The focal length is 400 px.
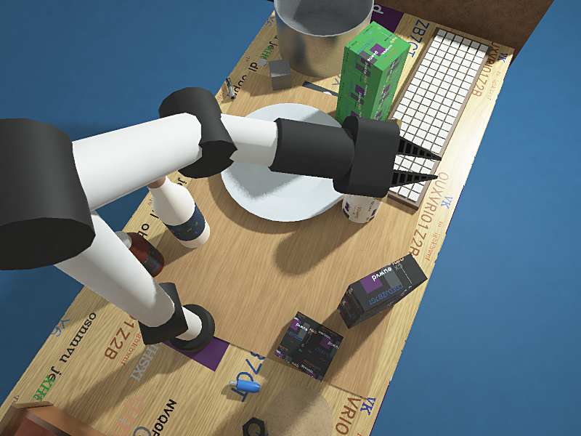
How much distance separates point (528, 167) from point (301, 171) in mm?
1525

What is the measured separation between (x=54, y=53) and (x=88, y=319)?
1.679 meters

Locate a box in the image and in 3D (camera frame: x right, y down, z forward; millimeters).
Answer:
(309, 346), at (29, 203, 634)

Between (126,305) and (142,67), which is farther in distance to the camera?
(142,67)

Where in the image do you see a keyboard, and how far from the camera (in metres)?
(435, 104), 0.812 metres

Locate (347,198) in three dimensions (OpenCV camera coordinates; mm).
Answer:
(97, -33, 681)

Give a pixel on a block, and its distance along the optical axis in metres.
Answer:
(280, 74), 0.818 metres

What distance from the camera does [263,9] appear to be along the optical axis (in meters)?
1.933

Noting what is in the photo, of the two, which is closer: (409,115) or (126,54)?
(409,115)

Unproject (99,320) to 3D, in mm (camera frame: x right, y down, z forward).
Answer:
(-326, 176, 683)

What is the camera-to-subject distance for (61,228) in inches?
7.86

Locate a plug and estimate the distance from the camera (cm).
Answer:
(245,386), 62.4 cm

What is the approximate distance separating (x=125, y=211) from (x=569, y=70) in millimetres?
1975

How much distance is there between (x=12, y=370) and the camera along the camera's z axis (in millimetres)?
1339

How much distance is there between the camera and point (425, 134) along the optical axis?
0.789 metres

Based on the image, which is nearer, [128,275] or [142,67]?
[128,275]

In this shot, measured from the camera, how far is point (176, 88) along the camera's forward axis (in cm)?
176.6

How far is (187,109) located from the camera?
1.127 feet

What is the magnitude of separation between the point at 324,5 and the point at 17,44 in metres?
1.705

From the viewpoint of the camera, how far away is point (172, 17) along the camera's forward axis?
6.322ft

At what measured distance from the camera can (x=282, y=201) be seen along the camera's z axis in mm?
749
